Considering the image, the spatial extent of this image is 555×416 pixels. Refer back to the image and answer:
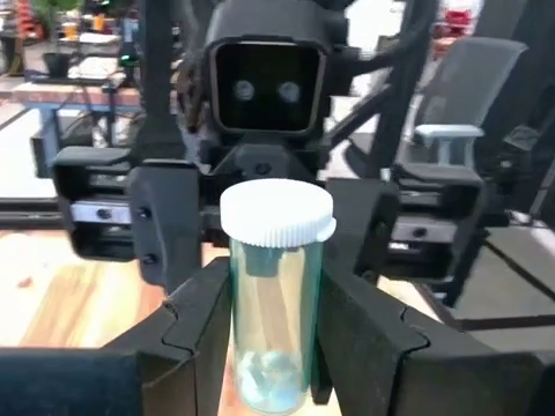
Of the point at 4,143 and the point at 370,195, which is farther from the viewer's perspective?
the point at 4,143

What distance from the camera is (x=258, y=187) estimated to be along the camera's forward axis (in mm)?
103

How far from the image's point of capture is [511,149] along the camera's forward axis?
64.6 cm

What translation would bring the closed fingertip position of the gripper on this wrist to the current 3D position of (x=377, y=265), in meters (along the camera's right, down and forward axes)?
(0.040, 0.003, 0.047)

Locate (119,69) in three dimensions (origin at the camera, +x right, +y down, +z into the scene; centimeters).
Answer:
(-65.1, -57.1, 149.3)

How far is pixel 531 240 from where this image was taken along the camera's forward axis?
2.521 meters

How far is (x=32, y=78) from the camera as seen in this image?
1415 millimetres

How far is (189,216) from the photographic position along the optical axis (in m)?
0.138

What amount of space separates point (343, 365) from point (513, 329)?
2030 mm

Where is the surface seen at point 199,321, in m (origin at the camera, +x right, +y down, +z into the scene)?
(-0.014, 0.020, 0.066)

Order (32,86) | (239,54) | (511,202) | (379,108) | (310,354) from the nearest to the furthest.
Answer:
(310,354) → (239,54) → (379,108) → (511,202) → (32,86)

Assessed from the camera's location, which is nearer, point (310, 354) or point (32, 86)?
point (310, 354)

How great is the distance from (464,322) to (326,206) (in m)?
1.921

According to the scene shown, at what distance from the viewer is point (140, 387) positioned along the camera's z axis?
34mm

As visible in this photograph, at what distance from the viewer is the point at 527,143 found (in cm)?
63.0

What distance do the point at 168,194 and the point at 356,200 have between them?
7.3 cm

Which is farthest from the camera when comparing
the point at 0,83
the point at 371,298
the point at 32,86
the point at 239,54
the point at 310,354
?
the point at 0,83

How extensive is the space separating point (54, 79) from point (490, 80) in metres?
1.707

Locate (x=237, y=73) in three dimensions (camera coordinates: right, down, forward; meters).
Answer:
(-0.017, -0.055, 0.153)

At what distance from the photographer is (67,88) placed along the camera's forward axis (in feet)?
4.444

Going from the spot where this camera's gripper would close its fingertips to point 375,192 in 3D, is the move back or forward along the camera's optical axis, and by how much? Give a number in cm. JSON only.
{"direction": "forward", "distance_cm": 4.6}

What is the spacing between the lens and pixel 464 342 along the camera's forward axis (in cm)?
6.5

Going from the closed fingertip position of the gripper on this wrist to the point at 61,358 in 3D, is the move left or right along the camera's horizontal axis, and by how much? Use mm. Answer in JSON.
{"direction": "left", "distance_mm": 20}

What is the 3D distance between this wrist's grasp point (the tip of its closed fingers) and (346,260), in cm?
3.5

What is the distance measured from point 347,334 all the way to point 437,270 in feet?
0.388

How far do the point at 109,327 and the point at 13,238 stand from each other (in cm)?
24.4

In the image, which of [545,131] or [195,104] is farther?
[545,131]
